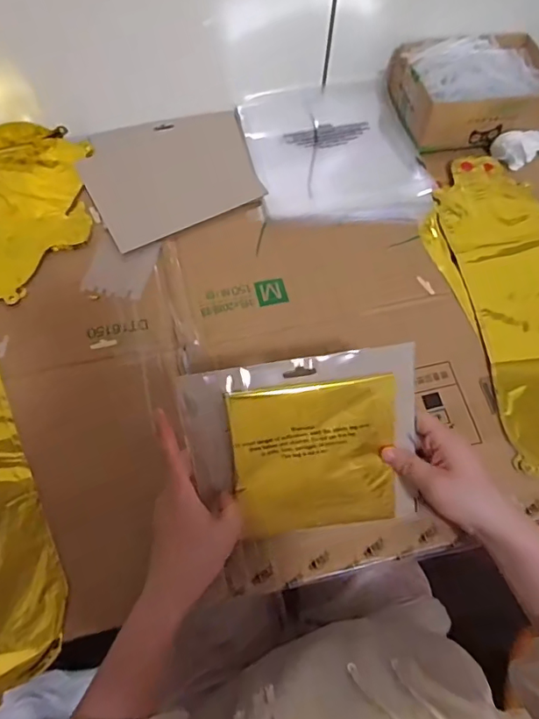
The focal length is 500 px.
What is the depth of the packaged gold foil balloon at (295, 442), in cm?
42.9
